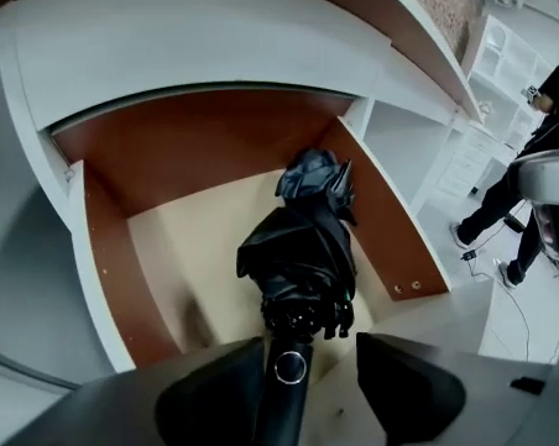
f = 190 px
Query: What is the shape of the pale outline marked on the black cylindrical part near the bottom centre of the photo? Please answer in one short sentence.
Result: The pale outline is a circular ring.
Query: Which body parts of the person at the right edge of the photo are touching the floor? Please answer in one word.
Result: Feet
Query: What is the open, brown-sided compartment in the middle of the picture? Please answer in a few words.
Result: An open drawer
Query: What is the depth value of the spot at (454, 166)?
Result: 1.242 meters.
